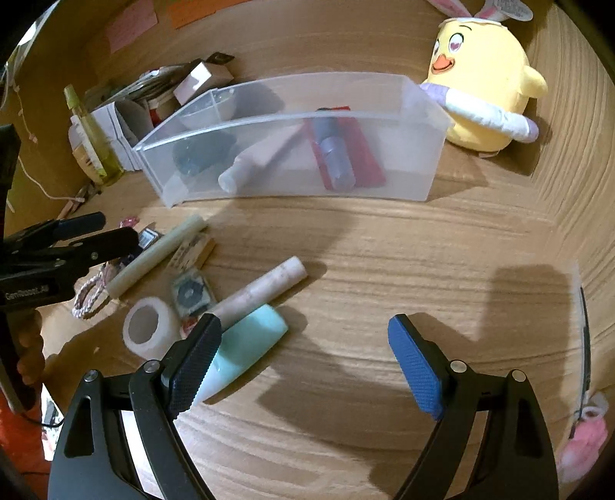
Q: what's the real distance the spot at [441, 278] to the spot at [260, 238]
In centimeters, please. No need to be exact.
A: Close to 13 cm.
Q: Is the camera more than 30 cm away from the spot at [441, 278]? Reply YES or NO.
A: NO
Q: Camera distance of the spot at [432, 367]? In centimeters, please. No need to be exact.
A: It's roughly 7 cm from the lens.
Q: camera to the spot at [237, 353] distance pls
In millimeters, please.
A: 110 mm, roughly.
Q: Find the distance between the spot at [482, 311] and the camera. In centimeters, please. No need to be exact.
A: Close to 11 cm.
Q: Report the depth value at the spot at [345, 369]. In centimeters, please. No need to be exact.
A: Estimated at 11 cm.
